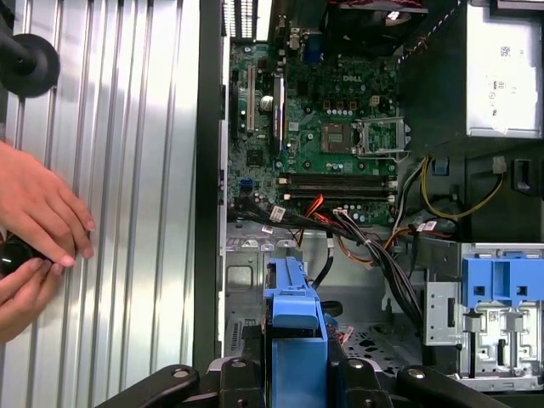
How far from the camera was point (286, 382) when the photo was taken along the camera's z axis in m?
0.124

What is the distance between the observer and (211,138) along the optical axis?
29.4cm

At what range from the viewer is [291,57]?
45.8 centimetres

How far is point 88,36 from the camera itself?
45.9 cm

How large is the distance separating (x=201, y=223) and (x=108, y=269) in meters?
0.238

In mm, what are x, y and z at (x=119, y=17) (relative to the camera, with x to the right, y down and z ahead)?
(-209, -263, 462)

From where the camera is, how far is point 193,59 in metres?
0.465

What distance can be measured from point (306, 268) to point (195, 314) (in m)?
0.216

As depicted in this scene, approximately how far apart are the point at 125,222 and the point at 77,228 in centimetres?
5.8

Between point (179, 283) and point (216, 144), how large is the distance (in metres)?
0.240

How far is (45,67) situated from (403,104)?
48.7 cm

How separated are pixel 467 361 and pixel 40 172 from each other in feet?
1.729

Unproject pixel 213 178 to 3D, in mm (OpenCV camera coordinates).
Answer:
(-49, -26, 294)

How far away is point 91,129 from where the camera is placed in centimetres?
45.6

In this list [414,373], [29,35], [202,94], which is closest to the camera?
[414,373]

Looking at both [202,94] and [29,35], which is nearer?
[202,94]

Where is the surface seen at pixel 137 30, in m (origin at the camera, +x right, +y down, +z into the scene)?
(-0.184, -0.246, 0.463)

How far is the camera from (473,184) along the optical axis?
46.4 cm

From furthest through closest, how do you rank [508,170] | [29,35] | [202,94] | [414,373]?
1. [29,35]
2. [508,170]
3. [202,94]
4. [414,373]

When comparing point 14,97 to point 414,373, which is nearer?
point 414,373

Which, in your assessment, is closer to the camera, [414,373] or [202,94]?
[414,373]

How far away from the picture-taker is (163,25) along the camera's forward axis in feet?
1.525

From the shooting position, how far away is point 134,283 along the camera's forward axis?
1.496 ft
